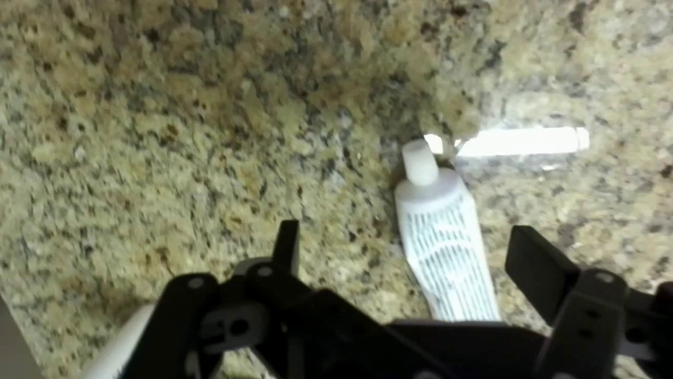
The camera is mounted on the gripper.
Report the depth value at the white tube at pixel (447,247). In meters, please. roughly 0.228 m
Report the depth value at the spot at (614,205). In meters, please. roughly 0.225 m
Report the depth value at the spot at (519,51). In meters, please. roughly 0.196 m
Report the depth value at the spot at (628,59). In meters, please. roughly 0.193 m
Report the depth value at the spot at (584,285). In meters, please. roughly 0.111 m
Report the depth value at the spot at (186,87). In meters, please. roughly 0.223 m
